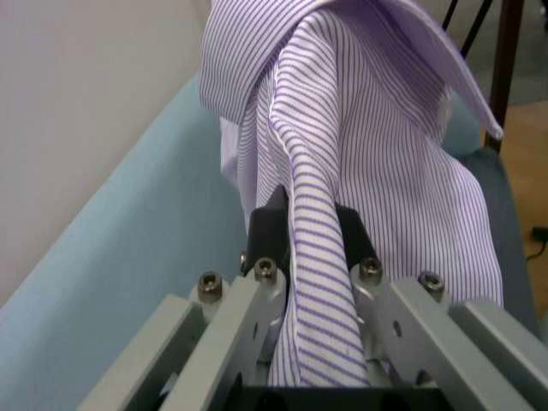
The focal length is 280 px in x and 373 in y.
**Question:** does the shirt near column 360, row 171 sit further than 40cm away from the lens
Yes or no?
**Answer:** no

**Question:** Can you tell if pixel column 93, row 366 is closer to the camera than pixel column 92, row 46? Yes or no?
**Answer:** yes

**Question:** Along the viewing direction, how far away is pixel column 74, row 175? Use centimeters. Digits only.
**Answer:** 53.0

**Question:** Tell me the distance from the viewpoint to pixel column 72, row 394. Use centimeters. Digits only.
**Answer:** 41.1

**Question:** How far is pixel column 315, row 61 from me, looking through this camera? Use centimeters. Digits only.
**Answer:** 13.5

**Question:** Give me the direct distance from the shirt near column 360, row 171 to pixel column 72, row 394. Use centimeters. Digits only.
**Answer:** 48.4

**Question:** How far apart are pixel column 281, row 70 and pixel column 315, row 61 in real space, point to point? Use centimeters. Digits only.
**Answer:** 1.8

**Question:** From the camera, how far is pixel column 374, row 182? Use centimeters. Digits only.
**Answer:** 16.1

